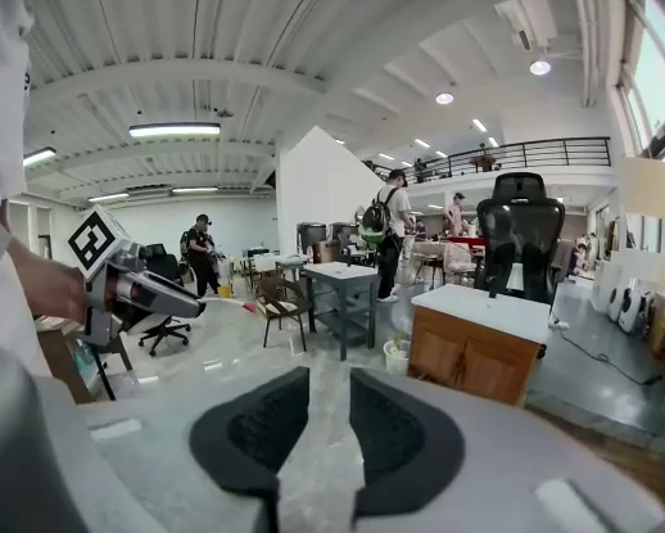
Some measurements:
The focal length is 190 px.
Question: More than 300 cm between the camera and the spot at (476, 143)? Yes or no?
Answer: Yes.

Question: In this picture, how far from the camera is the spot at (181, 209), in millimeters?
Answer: 4700 mm.

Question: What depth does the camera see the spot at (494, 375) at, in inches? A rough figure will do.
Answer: 23 in.

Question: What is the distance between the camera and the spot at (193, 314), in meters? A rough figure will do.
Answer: 0.21 m.

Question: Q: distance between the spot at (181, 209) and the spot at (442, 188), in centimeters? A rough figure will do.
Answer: 832 cm.

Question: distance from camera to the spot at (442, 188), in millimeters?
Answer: 5952 mm.

